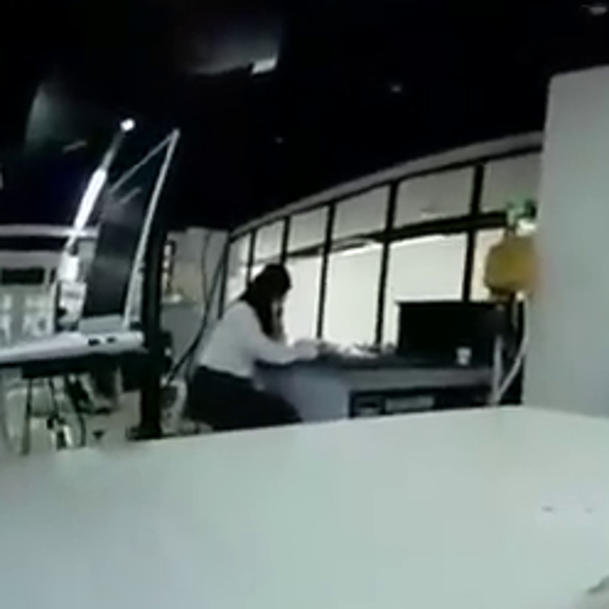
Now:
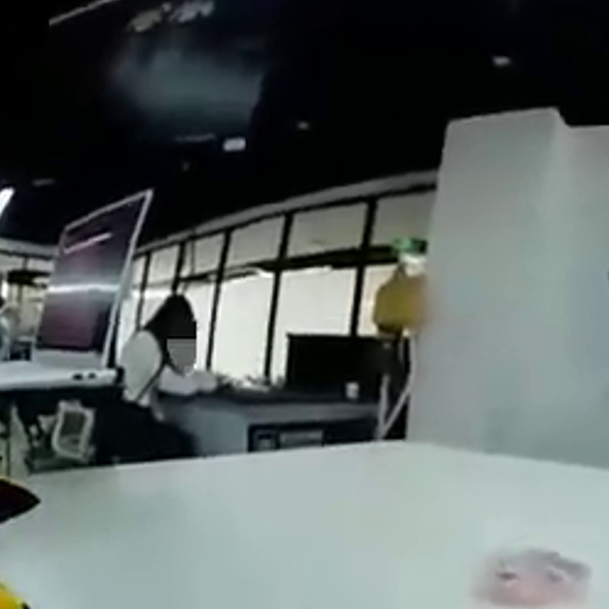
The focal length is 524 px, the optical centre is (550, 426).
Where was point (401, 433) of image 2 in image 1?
[516, 398]
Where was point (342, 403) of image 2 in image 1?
[452, 369]
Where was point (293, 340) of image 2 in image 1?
[404, 307]
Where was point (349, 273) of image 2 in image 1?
[460, 239]
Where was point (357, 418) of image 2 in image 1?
[469, 384]
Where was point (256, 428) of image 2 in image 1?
[358, 396]
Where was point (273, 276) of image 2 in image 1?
[382, 246]
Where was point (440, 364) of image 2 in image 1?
[556, 328]
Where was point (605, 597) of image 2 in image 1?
out of view
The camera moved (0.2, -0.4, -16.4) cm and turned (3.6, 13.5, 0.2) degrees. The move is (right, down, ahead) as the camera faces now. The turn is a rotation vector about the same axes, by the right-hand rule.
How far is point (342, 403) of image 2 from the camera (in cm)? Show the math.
Same point in image 1: (452, 369)
Lens distortion: too large to triangulate
Estimated depth ≈ 263.4 cm
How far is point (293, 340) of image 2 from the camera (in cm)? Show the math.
Same point in image 1: (404, 307)
Lens distortion: too large to triangulate
Estimated depth ≈ 383.7 cm
